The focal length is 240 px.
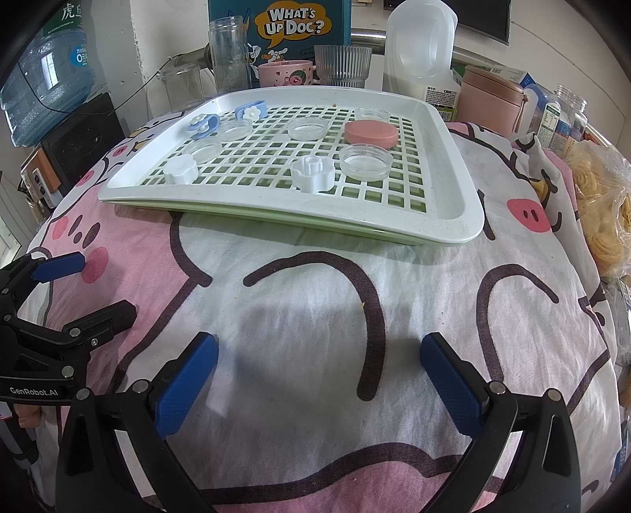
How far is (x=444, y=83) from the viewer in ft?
0.740

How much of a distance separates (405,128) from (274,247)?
20.8 cm

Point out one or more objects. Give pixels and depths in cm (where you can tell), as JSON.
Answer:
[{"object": "pink mug", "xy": [285, 75], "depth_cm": 27.5}, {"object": "milk jug", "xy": [424, 47]}, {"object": "white slotted tray", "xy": [465, 197], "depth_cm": 12.1}, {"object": "ribbed glass", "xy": [342, 65]}, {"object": "pink container", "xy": [489, 98], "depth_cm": 19.9}, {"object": "pink round lid", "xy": [370, 133], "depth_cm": 18.7}]

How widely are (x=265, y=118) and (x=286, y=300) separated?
243mm

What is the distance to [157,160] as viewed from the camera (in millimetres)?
213

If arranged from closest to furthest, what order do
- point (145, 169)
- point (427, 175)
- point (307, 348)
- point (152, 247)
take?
point (307, 348) < point (152, 247) < point (427, 175) < point (145, 169)

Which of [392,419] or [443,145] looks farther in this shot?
[443,145]

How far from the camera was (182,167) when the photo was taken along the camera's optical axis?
16.4cm

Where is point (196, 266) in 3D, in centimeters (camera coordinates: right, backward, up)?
(-7.5, -13.7, -0.1)

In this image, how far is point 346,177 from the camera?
168mm

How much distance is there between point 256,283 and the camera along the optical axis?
0.421 feet

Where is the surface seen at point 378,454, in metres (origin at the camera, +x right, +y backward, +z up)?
(0.025, -0.075, -0.077)

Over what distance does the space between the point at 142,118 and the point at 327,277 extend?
63.3 cm

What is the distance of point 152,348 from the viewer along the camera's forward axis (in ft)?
0.343

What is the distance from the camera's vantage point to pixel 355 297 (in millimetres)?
122

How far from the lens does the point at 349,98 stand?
0.257 meters

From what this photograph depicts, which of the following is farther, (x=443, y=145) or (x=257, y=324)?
(x=443, y=145)

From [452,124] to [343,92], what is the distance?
0.147 metres
